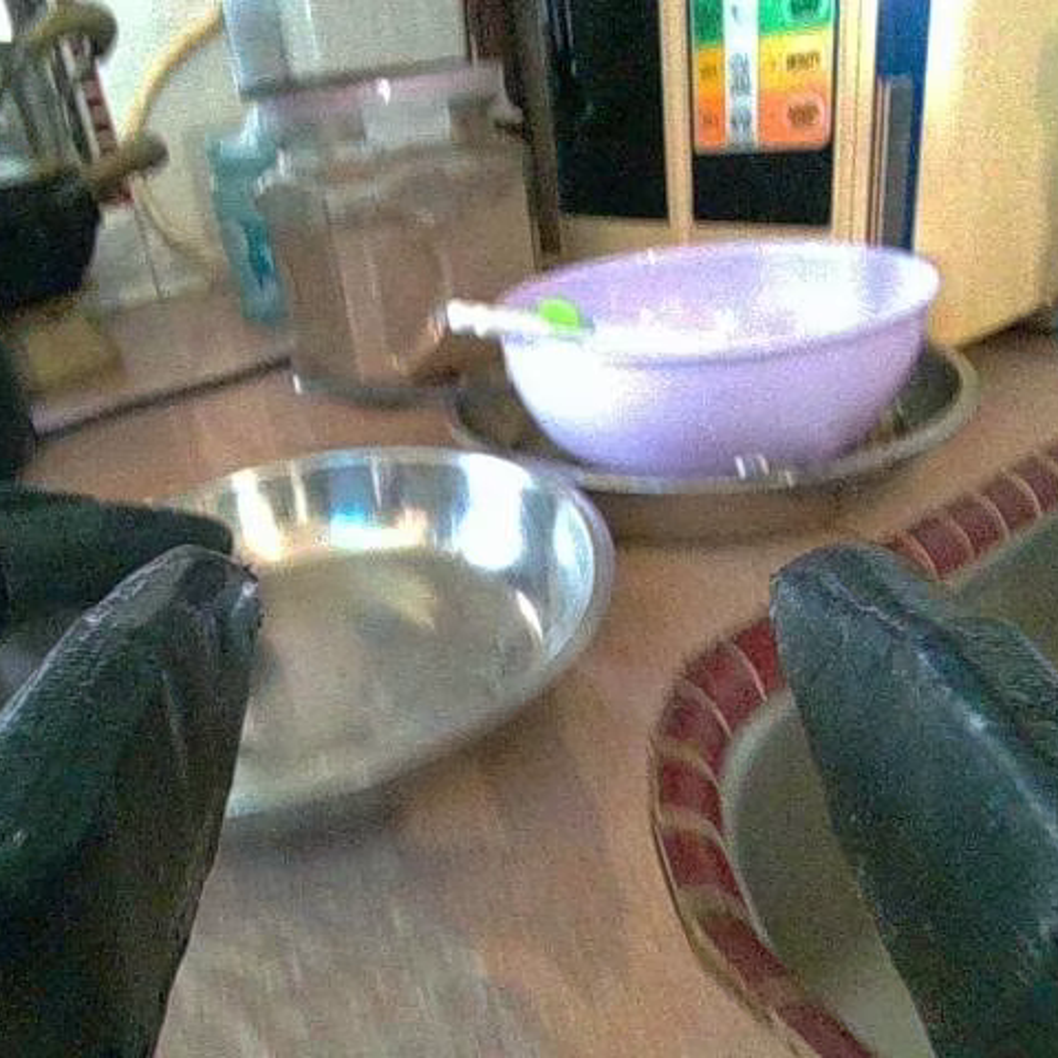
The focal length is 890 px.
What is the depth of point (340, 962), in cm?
16.1
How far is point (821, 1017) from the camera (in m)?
0.14
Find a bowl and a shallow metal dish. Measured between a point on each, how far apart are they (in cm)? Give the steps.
Bowl: pixel (801, 384), depth ≈ 25.0 cm
Shallow metal dish: pixel (435, 578), depth ≈ 26.4 cm
Difference across the image ≈ 11.8 cm
Depth difference = 26.4 − 25.0 = 1.4 cm
Distance = √(difference across the image² + depth difference²) = √(11.8² + 1.4²) = 11.9 cm
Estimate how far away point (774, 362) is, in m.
0.24
